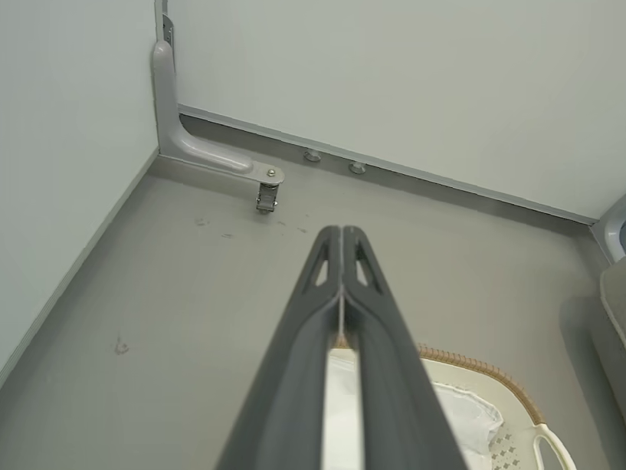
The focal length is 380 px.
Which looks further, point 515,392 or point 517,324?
point 517,324

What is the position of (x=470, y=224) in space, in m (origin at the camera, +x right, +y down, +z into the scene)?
(0.349, -0.025, 0.812)

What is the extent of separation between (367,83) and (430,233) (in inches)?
12.80

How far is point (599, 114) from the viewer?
2.053ft

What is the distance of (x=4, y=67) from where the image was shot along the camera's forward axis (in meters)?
0.276

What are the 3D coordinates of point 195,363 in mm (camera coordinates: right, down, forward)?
(-150, 166, 502)

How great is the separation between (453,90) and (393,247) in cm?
30.1

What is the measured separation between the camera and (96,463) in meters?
0.413

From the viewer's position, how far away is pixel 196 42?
61.3 centimetres

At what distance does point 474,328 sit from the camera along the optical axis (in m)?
0.637

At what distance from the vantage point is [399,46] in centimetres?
58.0

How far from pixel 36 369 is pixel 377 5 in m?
0.664

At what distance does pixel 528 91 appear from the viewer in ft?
1.999

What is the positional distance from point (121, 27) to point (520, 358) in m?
0.744

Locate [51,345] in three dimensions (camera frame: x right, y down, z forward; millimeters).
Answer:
(-322, 136, 477)

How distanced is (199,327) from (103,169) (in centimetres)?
24.1

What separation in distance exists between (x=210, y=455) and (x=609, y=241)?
34.13 inches

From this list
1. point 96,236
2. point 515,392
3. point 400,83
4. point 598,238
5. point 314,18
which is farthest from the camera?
point 598,238

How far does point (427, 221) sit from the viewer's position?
30.97 inches

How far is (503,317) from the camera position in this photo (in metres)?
0.666

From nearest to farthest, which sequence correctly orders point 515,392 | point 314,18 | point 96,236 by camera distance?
point 515,392 < point 96,236 < point 314,18

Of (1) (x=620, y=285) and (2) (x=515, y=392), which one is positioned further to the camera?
(1) (x=620, y=285)

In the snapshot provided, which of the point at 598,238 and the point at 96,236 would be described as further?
the point at 598,238
